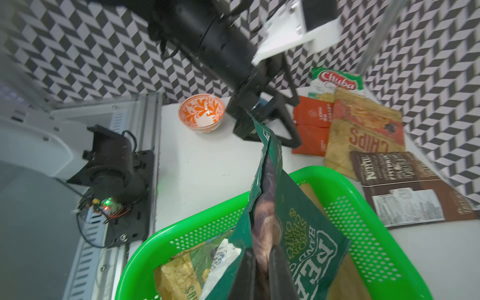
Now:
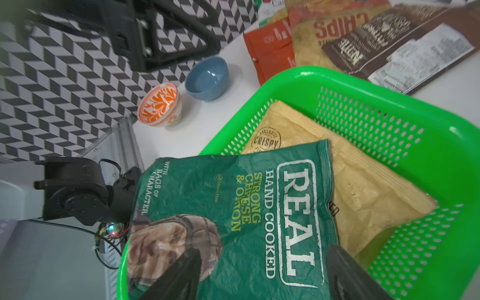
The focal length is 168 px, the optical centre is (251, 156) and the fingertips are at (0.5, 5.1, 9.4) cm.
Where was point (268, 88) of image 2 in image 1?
[306, 172]
